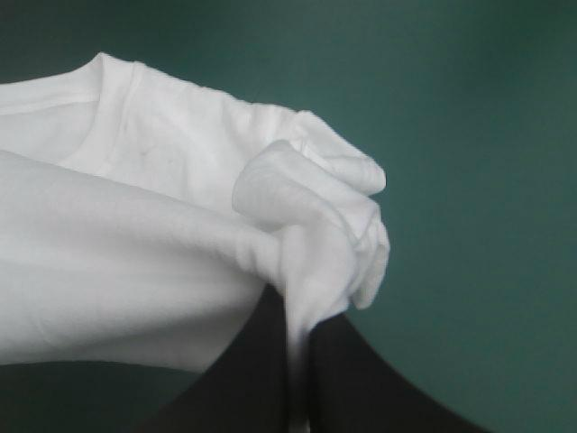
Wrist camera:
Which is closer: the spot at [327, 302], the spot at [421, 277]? the spot at [327, 302]
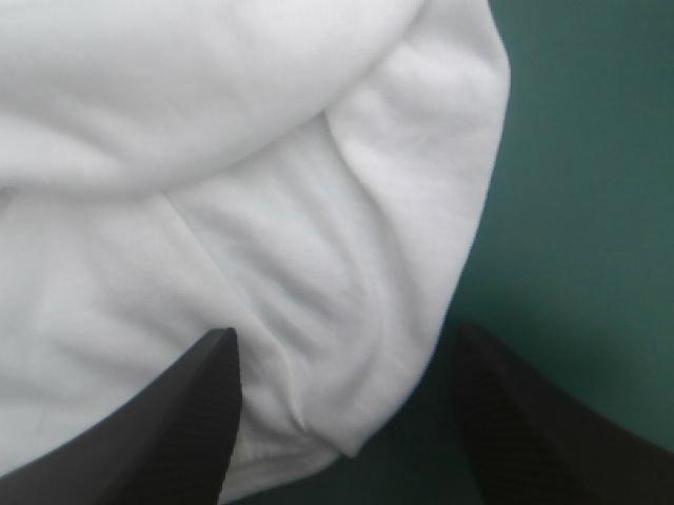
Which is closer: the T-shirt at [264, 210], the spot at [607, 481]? the spot at [607, 481]
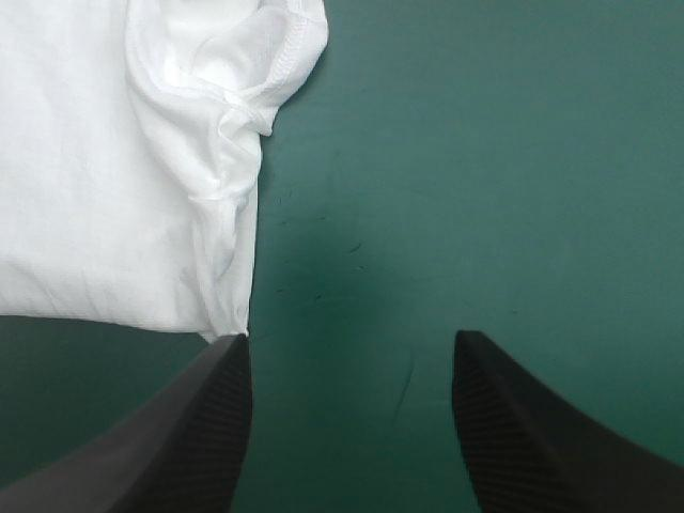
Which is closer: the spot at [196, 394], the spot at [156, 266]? the spot at [196, 394]
